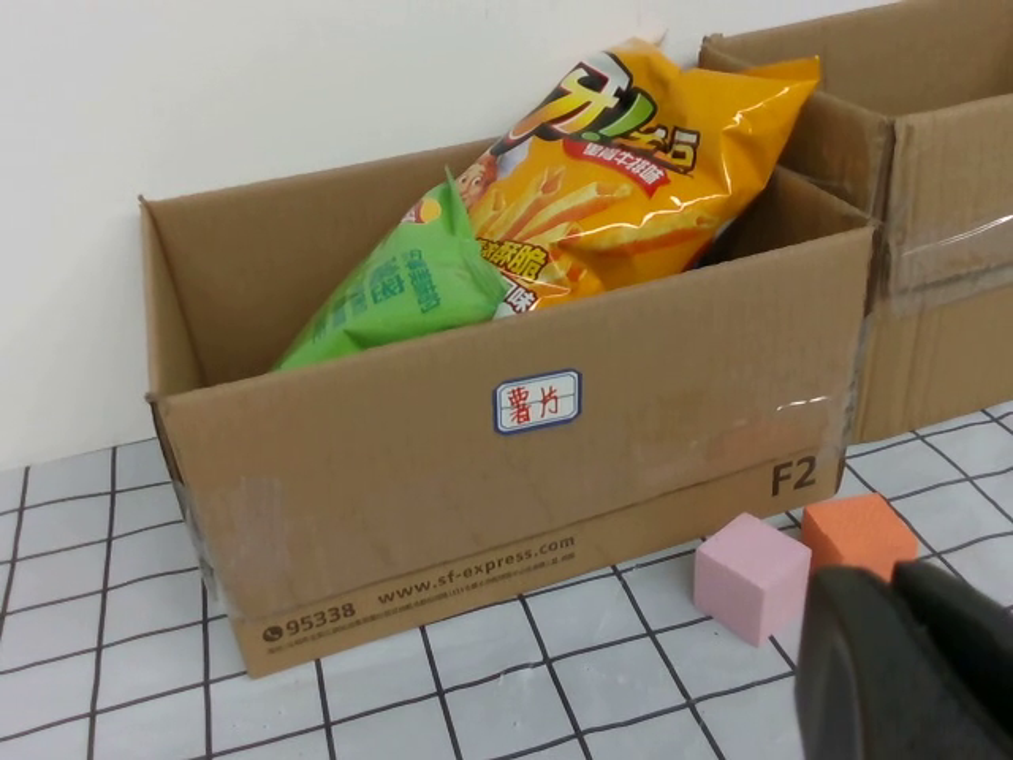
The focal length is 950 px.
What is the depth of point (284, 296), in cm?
55.8
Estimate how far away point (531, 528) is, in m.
0.429
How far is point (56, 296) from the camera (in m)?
0.539
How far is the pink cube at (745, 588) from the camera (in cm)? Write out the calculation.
Physical span ≈ 4.8 cm
Edge pixels: (722, 623), (782, 533)
Span in the image = √((782 - 722)² + (623 - 533)²) = 108 px
Depth = focal length · physical span / span in the image = 950 · 4.8 / 108 = 42.2 cm
